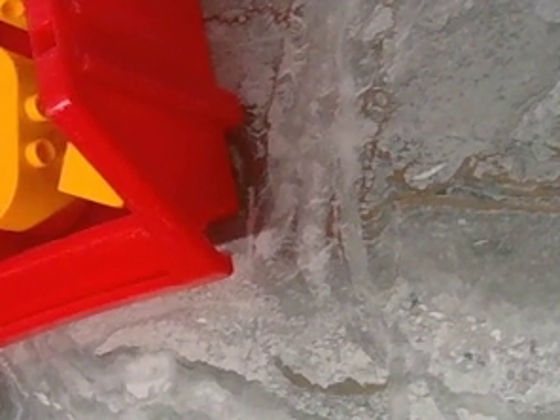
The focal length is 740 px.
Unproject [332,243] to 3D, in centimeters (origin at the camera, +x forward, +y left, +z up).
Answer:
(22.9, -1.6, -1.0)

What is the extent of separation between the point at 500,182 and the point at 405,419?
0.073 meters

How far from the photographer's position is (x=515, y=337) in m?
0.193

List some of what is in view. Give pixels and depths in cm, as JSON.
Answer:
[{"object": "yellow-orange plastic bricks", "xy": [16, 133], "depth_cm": 26.0}]

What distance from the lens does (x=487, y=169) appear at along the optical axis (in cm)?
20.3

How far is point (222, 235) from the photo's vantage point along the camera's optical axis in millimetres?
254

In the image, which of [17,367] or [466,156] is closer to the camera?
[466,156]

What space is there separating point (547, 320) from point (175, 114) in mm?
118

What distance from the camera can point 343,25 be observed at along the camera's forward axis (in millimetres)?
236

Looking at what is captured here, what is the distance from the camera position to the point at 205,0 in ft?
0.885

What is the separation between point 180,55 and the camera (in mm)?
237

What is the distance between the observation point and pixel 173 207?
0.206 metres

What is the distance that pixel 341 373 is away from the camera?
0.222 m

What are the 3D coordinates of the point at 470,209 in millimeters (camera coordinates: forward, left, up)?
(205, -54, 0)

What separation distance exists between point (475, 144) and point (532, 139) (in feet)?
0.054

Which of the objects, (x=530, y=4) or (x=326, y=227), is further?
(x=326, y=227)

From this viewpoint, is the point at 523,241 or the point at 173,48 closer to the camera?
the point at 523,241

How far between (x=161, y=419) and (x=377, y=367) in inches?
3.44
